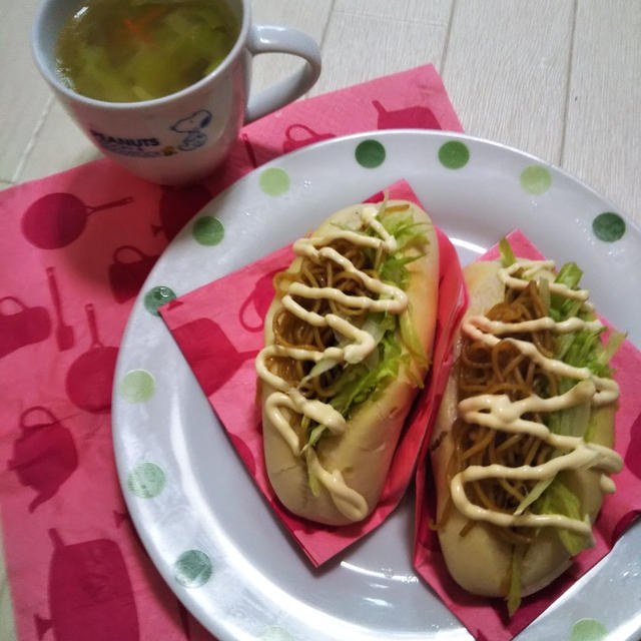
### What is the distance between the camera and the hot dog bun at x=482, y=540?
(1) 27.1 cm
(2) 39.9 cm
2

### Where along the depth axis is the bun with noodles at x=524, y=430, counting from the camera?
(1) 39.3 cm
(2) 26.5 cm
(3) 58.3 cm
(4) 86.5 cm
1

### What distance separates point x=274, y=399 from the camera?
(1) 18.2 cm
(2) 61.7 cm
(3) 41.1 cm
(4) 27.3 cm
3

